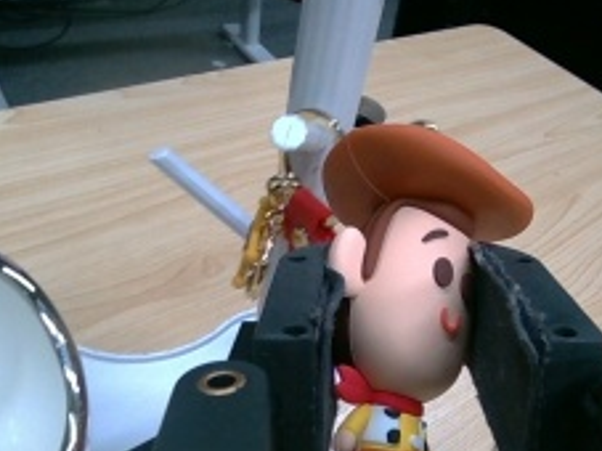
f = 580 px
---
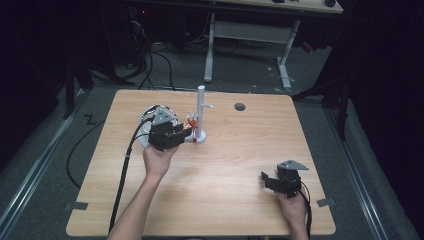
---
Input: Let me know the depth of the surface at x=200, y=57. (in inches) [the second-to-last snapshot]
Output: 68.6 inches.
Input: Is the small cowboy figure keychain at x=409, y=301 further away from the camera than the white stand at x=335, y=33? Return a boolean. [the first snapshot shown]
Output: False
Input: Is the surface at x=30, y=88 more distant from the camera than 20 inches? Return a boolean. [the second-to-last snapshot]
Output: True
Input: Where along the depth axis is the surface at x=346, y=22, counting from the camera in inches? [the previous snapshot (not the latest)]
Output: 5.5 inches.
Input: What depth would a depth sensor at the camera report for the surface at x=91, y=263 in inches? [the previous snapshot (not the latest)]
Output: 11.7 inches.
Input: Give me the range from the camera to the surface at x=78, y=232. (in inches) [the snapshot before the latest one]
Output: 12.3 inches.
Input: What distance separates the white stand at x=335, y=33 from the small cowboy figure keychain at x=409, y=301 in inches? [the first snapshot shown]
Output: 3.1 inches.
